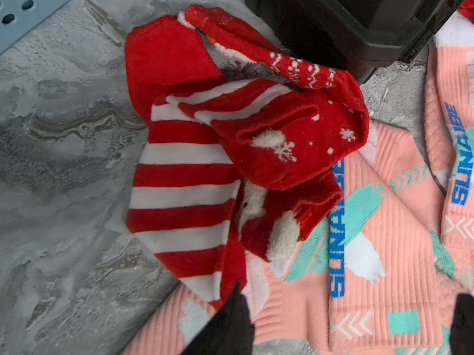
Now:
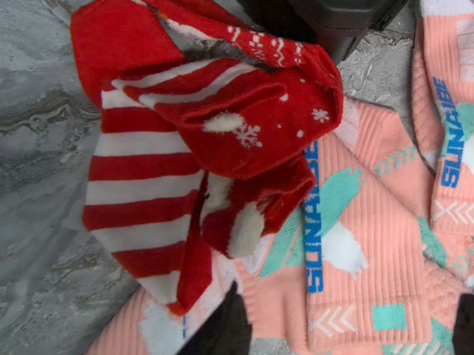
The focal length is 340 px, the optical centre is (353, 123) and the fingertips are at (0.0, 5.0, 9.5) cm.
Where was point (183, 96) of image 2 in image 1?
[230, 113]
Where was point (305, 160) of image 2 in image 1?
[333, 174]
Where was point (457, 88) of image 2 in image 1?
[466, 114]
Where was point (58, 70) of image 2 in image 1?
[106, 82]
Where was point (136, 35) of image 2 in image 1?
[184, 55]
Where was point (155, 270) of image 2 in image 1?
[197, 271]
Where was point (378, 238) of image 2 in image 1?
[395, 249]
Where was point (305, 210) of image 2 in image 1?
[331, 221]
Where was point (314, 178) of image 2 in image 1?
[341, 192]
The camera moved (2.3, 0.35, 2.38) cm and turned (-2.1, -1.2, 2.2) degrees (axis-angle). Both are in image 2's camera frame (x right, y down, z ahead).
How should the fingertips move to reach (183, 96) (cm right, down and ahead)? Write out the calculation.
In image 1: (230, 113)
Lens distortion: small
Without the rotation = (230, 113) rotated by (2.1, 1.2, -2.2) degrees = (237, 105)
Shift in x = 237 − 183 = 54 px
Pixels from centre = 237 − 353 = -116 px
Depth = (focal length × move right − pixels from centre × move ahead) ÷ shift = (340 × 2.3 − (-116) × 2.38) ÷ 54 = (782 − (-276.08)) ÷ 54 = 1058.08 ÷ 54 = 19.6 cm
Right of the camera ≈ -9.8 cm
Down from the camera ≈ -1.4 cm
Offset = (right, down, depth) − fingertips = (-9.8, -1.4, 19.6) − (0.0, 5.0, 9.5) = (-9.8, -6.4, 10.1) cm
Between the fingers? no
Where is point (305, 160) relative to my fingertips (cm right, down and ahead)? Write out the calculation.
In image 1: (333, 174)
Lens distortion: small
Without the rotation = (333, 174) rotated by (2.1, 1.2, -2.2) degrees = (342, 162)
Shift in x = 342 − 305 = 37 px
Pixels from centre = 342 − 353 = -11 px
Depth = (focal length × move right − pixels from centre × move ahead) ÷ shift = (340 × 2.3 − (-11) × 2.38) ÷ 37 = (782 − (-26.18)) ÷ 37 = 808.18 ÷ 37 = 21.8 cm
Right of the camera ≈ -3.1 cm
Down from the camera ≈ 2.2 cm
Offset = (right, down, depth) − fingertips = (-3.1, 2.2, 21.8) − (0.0, 5.0, 9.5) = (-3.1, -2.8, 12.3) cm
Between the fingers? no
